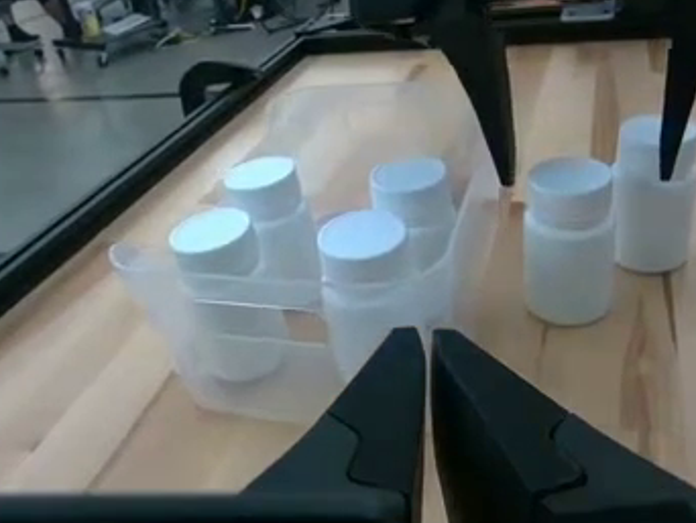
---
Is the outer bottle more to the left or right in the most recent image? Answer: Right.
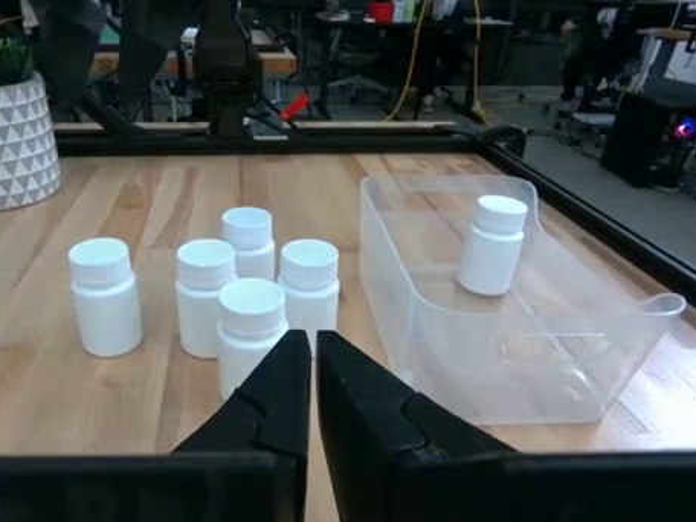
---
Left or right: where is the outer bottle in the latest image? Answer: Left.
